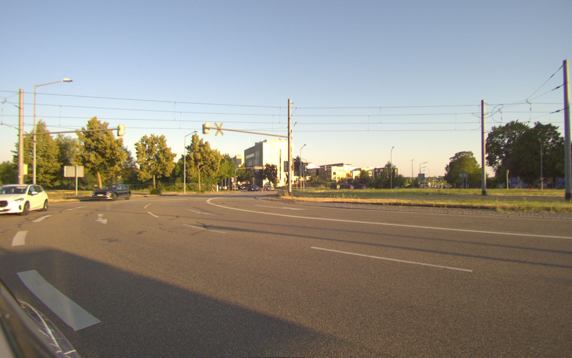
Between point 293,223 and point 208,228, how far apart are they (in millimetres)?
2954

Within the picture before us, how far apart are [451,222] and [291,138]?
59.1ft

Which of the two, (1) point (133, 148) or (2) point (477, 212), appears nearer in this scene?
(2) point (477, 212)

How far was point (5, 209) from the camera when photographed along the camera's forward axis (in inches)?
560

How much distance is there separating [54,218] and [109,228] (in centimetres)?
574

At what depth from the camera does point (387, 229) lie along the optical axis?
8996mm

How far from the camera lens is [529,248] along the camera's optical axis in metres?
6.46

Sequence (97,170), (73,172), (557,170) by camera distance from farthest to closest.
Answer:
(557,170), (97,170), (73,172)

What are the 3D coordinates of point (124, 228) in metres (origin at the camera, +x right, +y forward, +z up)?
(-5.45, 10.30, -1.69)

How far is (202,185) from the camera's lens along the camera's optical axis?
62.9m

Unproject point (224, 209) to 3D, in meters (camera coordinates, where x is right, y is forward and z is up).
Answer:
(-3.20, 16.74, -1.74)

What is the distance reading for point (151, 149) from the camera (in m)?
44.1

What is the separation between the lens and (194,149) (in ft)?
171

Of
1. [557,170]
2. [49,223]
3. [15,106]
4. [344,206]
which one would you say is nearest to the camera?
[49,223]

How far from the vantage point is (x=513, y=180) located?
72.9 m

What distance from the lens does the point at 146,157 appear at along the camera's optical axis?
154 feet

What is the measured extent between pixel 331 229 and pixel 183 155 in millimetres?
44536

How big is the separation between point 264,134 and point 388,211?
15.2 metres

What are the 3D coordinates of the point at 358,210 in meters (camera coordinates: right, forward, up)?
(3.82, 14.82, -1.59)

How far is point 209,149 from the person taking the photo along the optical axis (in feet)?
186

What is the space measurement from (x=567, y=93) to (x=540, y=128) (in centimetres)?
6460

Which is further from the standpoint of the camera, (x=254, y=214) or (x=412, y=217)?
(x=254, y=214)

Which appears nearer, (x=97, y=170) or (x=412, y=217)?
(x=412, y=217)
